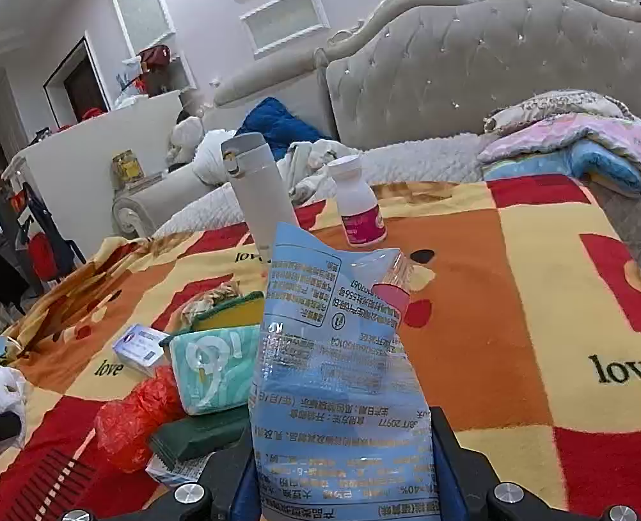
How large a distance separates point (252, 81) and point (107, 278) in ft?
5.258

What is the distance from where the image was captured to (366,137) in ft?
5.601

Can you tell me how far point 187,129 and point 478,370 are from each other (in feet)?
7.533

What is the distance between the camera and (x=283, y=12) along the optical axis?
1.823 meters

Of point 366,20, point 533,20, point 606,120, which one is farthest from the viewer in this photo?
point 366,20

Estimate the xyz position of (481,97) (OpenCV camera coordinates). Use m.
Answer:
(0.615, -0.662, 1.372)

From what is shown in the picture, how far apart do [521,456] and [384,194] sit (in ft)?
1.679

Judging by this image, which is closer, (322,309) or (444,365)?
(322,309)

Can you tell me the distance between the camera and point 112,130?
182.0cm

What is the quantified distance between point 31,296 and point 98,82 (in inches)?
74.11

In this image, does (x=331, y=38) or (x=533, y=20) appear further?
(x=331, y=38)

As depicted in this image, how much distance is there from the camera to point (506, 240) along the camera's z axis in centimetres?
37.6

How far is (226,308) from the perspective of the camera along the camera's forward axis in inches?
11.63

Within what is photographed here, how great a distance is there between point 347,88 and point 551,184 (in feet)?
4.544

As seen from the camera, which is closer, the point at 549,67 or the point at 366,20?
the point at 549,67

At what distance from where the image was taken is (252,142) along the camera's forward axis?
1.542ft

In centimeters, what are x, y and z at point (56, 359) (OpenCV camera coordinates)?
(-40.5, 13.3, 48.9)

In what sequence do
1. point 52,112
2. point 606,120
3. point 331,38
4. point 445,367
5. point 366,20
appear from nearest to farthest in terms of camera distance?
point 445,367
point 606,120
point 366,20
point 331,38
point 52,112

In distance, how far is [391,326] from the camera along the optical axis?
0.103m

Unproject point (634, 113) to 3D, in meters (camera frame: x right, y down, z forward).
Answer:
(1.196, -0.636, 1.103)

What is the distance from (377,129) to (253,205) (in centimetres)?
131.4

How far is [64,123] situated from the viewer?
298.9 cm

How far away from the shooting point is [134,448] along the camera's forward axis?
219 millimetres
